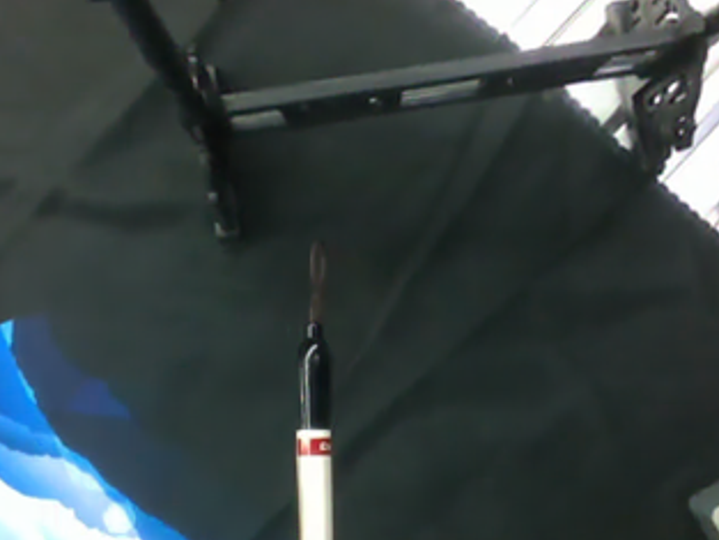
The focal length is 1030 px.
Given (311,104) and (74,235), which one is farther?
(74,235)

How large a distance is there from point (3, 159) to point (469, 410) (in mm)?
312

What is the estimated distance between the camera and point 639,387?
1.996ft

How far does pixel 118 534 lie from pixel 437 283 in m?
0.237

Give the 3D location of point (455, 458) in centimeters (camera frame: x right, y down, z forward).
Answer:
(5.6, 11.0, 60.4)

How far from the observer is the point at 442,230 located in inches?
24.12

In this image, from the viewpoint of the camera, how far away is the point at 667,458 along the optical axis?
606mm

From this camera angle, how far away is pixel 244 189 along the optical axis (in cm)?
61.3

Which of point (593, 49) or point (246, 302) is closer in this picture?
point (593, 49)

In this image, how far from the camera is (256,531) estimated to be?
0.599 m

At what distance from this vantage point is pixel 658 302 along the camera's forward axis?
2.008 ft

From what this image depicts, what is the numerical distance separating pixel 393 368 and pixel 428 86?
0.181 m

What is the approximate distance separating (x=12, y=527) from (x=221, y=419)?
137 mm

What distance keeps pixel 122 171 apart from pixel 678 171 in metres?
0.328

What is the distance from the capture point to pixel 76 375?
23.78 inches

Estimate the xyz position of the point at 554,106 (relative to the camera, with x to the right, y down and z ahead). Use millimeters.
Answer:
(115, -96, 618)

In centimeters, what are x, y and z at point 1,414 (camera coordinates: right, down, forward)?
(-21.0, 8.5, 60.2)

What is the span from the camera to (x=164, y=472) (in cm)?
60.1

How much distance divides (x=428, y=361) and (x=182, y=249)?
0.522 ft

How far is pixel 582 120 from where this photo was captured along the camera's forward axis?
61.8 centimetres

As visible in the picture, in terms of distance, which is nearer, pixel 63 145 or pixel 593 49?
pixel 593 49
